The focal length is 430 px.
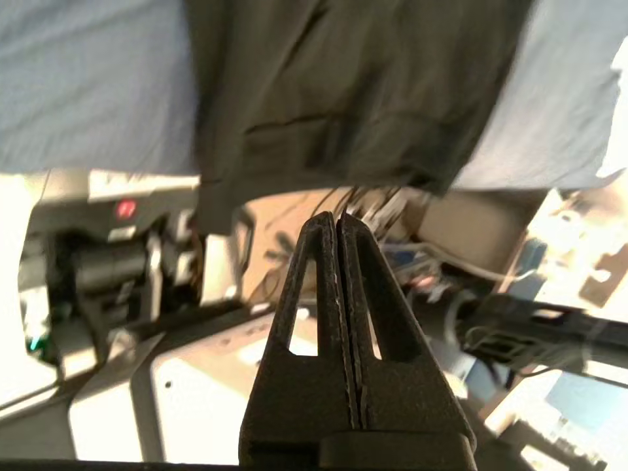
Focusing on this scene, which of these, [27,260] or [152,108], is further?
[27,260]

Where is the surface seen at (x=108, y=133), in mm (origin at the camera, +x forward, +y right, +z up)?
(291, -144, 71)

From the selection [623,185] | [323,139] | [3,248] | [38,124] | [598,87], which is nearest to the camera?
[38,124]

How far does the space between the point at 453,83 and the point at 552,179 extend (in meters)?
0.662

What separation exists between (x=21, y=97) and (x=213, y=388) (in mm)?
276

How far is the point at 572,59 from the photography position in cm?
69.2

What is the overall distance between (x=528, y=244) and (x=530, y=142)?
1.954 feet

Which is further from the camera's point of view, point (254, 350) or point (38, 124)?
point (254, 350)

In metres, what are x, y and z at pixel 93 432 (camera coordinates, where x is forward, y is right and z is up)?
(0.359, -0.194, -0.172)

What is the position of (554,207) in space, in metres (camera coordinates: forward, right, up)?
(1.244, 0.683, 0.081)

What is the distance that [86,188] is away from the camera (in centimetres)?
62.0

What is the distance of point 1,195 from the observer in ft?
1.794

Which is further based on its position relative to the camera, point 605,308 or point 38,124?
point 605,308

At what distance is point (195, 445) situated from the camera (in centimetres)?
42.9

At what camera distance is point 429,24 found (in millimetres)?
411

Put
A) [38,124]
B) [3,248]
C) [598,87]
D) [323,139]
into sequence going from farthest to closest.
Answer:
[598,87]
[3,248]
[323,139]
[38,124]

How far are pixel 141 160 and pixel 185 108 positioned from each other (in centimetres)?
5.7

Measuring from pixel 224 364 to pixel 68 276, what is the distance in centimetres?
47.4

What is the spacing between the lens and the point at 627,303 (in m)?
1.444

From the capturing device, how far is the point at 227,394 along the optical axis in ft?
1.227

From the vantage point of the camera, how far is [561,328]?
51.1 cm

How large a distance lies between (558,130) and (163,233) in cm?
77.7

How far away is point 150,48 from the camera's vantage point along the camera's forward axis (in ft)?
0.871
